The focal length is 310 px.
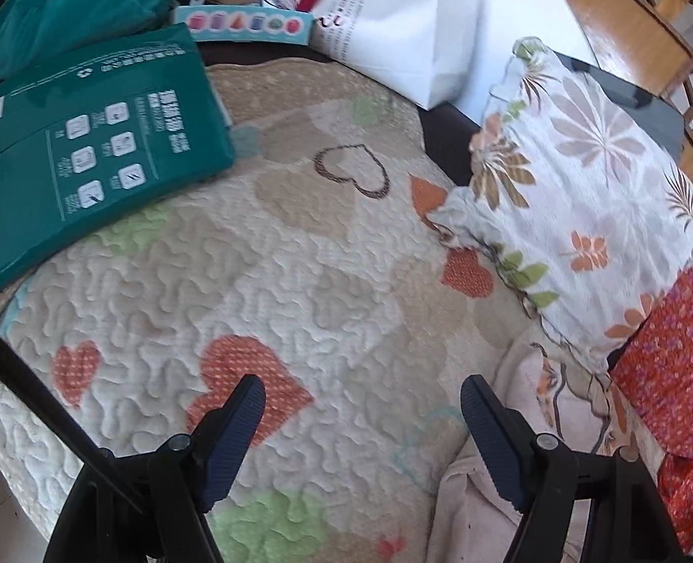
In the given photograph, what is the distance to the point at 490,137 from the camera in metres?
0.433

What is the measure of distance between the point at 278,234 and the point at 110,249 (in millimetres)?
158

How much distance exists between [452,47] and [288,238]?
46.4 cm

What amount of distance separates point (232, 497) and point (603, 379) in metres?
0.594

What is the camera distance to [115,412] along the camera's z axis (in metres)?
0.150

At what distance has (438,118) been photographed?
52.1 centimetres

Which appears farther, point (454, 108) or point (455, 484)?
point (454, 108)

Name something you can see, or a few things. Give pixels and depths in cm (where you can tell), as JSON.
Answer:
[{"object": "heart-patterned quilt", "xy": [287, 269], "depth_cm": 27.6}, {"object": "green package", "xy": [92, 158]}, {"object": "pale pink garment", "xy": [475, 537], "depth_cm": 19.5}, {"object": "white bag", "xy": [408, 22]}, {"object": "floral cushion", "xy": [583, 199], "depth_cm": 34.9}]

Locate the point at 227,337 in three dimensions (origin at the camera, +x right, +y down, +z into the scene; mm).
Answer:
(-90, 41, 220)

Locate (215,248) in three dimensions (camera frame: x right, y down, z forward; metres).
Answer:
(-0.113, -0.029, 0.249)

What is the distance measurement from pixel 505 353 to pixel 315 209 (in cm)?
29.0

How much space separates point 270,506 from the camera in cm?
16.2

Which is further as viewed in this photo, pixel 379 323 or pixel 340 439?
pixel 379 323

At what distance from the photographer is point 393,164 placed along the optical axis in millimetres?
450

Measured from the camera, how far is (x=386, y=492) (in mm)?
203

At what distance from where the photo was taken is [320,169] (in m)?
0.367

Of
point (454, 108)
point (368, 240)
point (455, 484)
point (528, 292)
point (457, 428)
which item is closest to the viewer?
point (455, 484)

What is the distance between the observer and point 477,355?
12.94 inches
